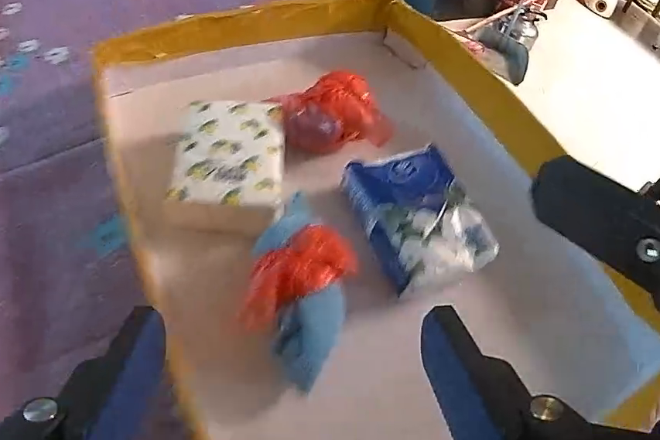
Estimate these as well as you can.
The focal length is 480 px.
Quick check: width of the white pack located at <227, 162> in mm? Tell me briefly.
The white pack located at <227, 162> measures 54 mm across.

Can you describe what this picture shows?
A gripper is held over a shallow yellow-edged box containing a lemon-patterned pack, a blue and white floral pack, a red net-like bundle, and a blue item wrapped in red.

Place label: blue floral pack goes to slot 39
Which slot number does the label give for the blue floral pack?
Slot 39

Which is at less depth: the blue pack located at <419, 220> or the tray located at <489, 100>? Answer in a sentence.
When the blue pack located at <419, 220> and the tray located at <489, 100> are compared by distance to the camera, the closer is the blue pack.

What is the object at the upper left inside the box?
A white pack with a lemon-like print

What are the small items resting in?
A shallow white box with yellow edges

